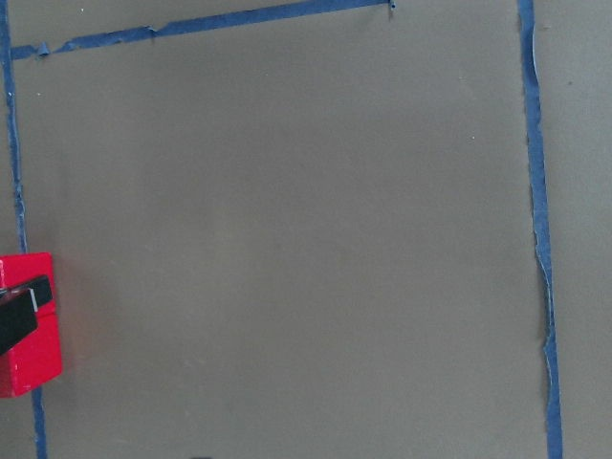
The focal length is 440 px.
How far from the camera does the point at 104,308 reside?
35.2 centimetres

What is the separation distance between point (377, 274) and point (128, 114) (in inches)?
8.97

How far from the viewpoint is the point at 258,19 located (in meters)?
0.329

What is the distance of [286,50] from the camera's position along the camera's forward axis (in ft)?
1.073

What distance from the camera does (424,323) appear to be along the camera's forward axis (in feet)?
1.048

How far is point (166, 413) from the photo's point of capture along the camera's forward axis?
1.141 ft

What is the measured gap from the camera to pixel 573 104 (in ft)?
0.991

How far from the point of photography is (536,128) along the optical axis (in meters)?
0.306

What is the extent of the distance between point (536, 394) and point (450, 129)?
0.196m

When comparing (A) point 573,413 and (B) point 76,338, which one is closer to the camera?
(A) point 573,413

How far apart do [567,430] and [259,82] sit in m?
0.333

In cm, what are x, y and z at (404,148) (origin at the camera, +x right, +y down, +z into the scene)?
(7.0, -5.7, 31.8)

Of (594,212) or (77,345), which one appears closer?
(594,212)

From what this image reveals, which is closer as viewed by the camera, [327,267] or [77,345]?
[327,267]

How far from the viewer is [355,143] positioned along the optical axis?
322mm

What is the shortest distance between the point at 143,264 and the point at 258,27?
201 millimetres

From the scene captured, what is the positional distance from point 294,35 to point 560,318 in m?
0.277

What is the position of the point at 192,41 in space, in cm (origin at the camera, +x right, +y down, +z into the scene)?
(-8.7, -14.2, 33.6)

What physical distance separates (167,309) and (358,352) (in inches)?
5.91

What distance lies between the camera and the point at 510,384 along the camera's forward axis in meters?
0.313

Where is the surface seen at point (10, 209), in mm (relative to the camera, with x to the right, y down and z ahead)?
(-242, -15, 360)
